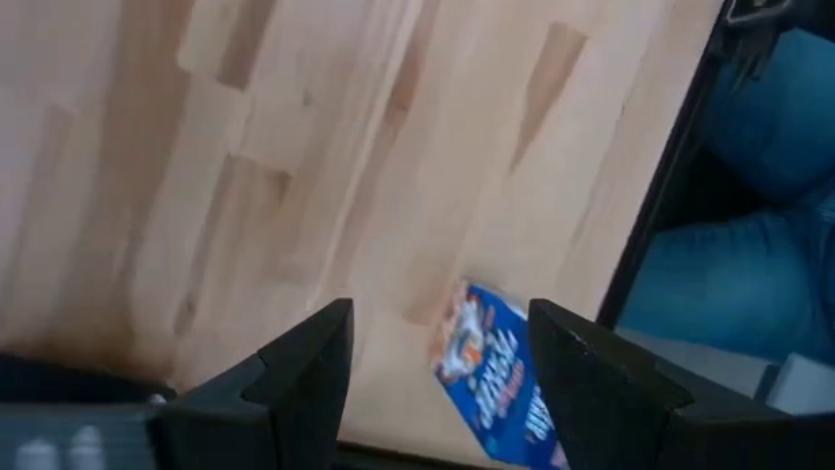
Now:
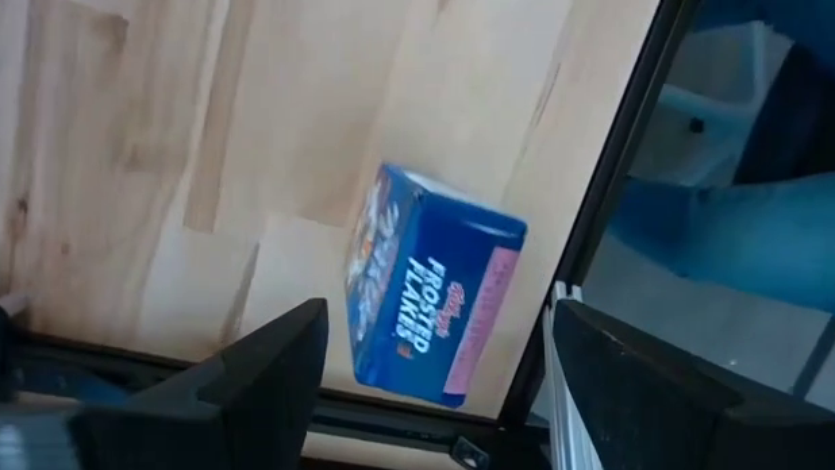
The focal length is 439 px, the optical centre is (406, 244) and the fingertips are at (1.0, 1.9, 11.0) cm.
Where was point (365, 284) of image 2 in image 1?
[480, 384]
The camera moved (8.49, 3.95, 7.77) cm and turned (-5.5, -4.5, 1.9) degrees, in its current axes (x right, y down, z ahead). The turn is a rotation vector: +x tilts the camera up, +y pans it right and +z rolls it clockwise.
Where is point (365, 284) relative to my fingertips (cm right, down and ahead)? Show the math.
In image 1: (480, 384)
Lens distortion: small
Corrected for the turn = (480, 384) rotated by (5.5, 4.5, -1.9) degrees = (518, 338)
Shift in x = 518 - 365 = 153 px
Pixels from centre = 518 - 406 = 112 px
Depth = (focal length × move right - pixels from centre × move ahead) / shift = (439 × 8.49 - 112 × 7.77) / 153 = (3727.11 - 870.24) / 153 = 2856.87 / 153 = 18.7 cm
Right of the camera = (x - centre x) × depth / focal length = (365 - 406) × 18.7 / 439 = -1.7 cm
Down from the camera = (y - centre y) × depth / focal length = (284 - 244) × 18.7 / 439 = 1.7 cm
From the fingertips = (right, down, depth) - fingertips = (-1.7, 1.7, 18.7) - (1.0, 1.9, 11.0) = (-2.7, -0.2, 7.7) cm
Between the fingers? no
